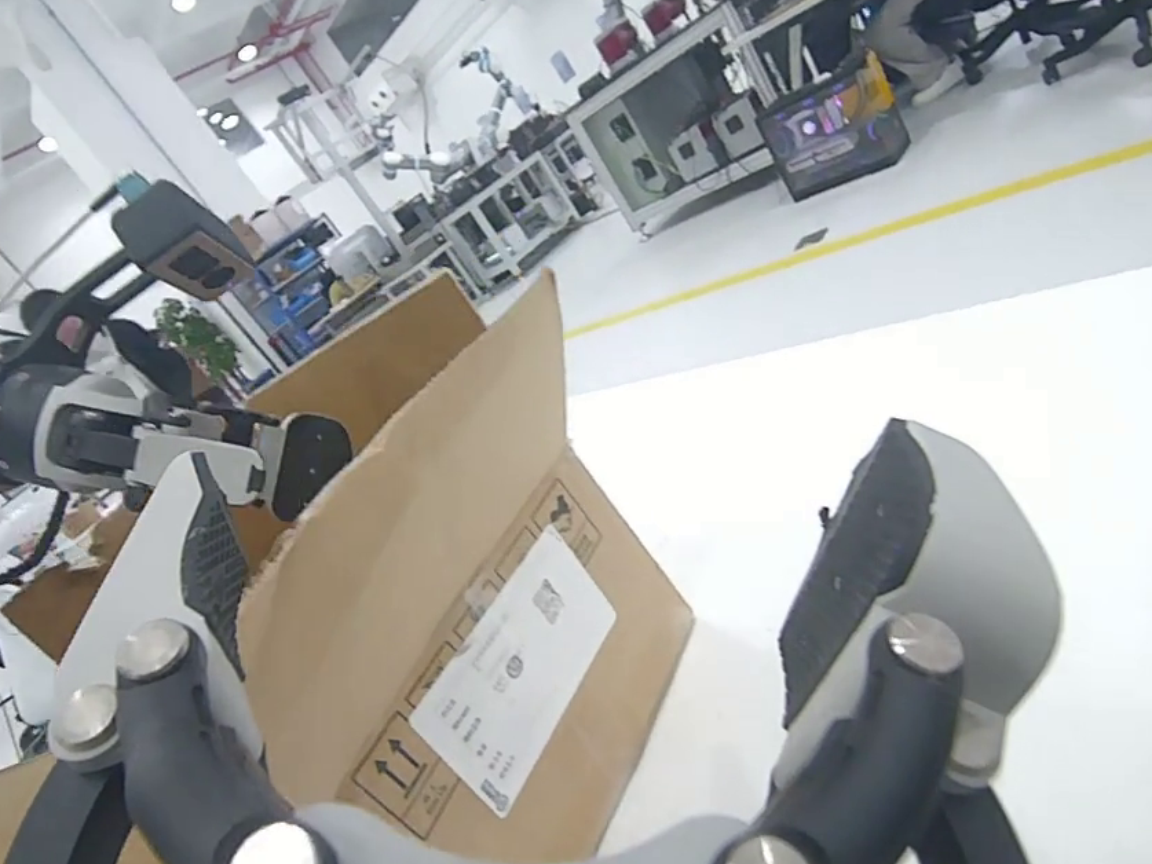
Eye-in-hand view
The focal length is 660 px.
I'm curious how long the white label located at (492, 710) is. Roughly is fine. 5 inches
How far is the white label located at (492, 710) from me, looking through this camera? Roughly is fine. 12 inches
